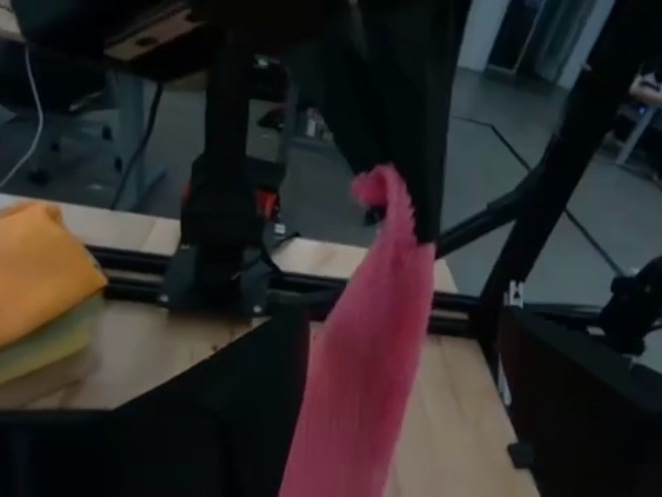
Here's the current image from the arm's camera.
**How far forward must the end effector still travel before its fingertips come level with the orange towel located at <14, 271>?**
Close to 9.2in.

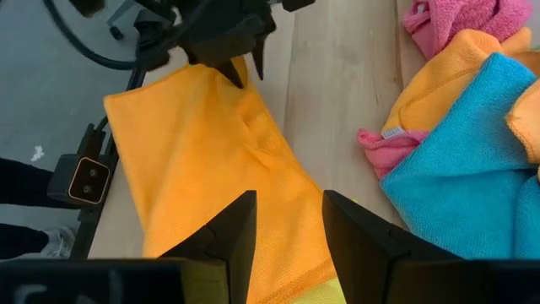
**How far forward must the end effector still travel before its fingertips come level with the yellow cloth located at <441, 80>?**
Close to 7.8in.

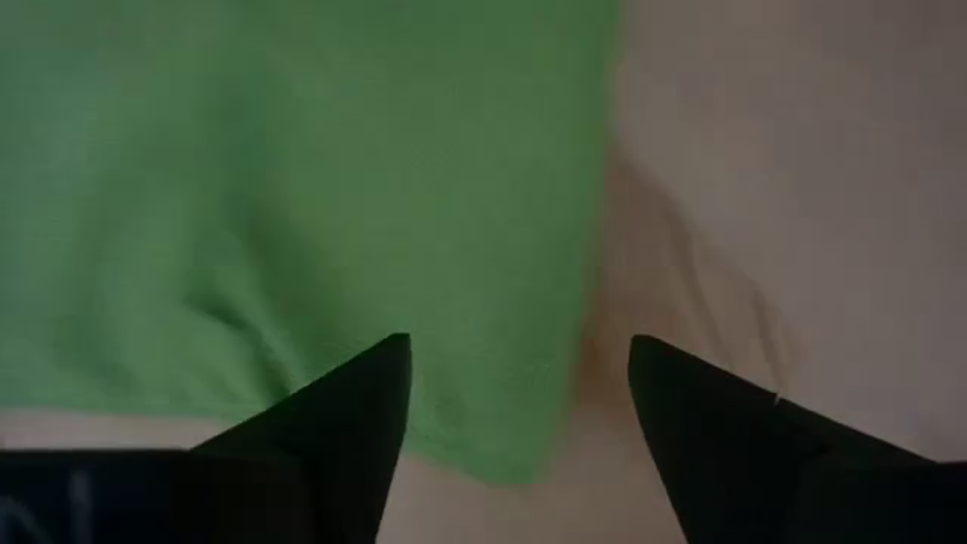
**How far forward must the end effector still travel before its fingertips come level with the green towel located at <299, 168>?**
Close to 2.5in.

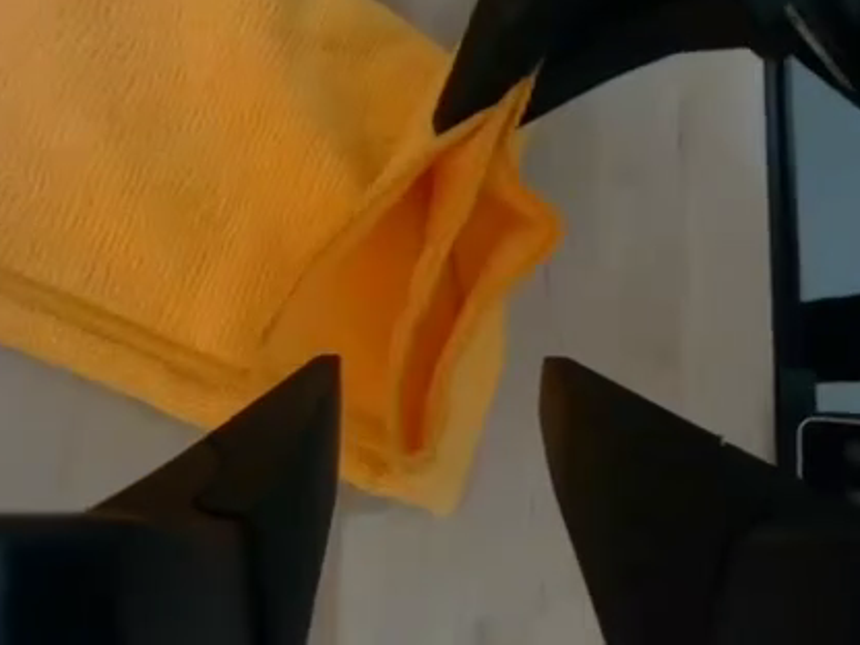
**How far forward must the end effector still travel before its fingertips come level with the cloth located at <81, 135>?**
Close to 2.7in.

